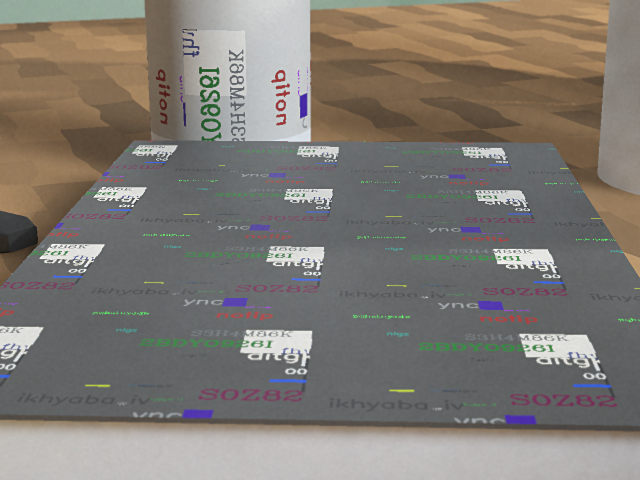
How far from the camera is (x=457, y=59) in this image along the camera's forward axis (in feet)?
2.155

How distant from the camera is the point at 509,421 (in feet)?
0.605

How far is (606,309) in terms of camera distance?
9.12 inches

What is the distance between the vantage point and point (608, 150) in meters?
0.390

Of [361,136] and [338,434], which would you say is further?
[361,136]

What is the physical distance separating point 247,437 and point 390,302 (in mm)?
57

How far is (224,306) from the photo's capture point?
0.234 m

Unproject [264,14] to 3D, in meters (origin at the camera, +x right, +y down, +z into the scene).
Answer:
(-0.018, -0.074, 0.377)

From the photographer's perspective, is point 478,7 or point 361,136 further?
point 478,7

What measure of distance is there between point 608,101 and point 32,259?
0.212 metres

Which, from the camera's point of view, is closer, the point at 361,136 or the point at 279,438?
the point at 279,438

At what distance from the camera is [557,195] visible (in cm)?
31.4

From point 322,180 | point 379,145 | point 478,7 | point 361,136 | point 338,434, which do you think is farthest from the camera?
point 478,7

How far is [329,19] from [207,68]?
475 millimetres

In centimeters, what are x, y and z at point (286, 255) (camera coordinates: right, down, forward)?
(-0.8, 0.4, 26.5)

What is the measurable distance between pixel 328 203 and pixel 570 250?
0.070 meters

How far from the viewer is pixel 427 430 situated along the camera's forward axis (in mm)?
187

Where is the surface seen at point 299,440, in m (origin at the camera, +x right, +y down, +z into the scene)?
(-0.003, 0.033, 0.189)

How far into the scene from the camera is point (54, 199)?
37.7 centimetres

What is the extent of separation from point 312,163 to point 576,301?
0.131 m

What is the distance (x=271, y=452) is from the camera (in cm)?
19.0

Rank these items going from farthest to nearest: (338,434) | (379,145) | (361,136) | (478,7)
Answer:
(478,7) → (361,136) → (379,145) → (338,434)

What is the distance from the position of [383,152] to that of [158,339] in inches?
6.33
